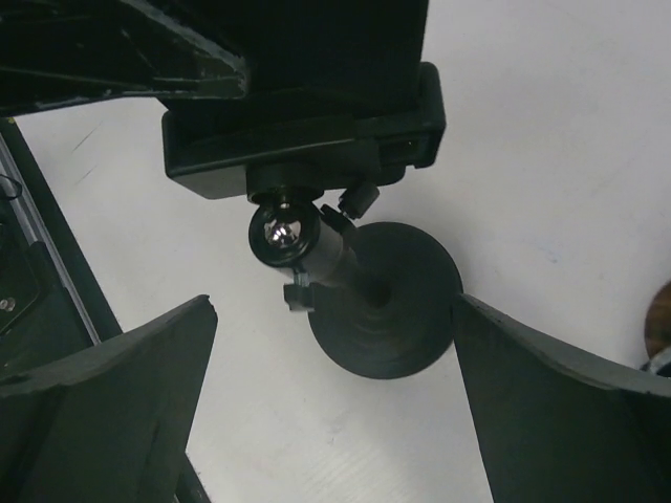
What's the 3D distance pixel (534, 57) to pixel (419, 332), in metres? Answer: ~0.225 m
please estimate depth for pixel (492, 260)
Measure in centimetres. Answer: ~28.2 cm
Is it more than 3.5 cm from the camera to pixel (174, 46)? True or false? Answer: true
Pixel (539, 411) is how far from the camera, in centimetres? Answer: ~8.6 cm
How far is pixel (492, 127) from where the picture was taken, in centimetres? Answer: ~30.4 cm
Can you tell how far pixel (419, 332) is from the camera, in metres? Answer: ~0.276 m
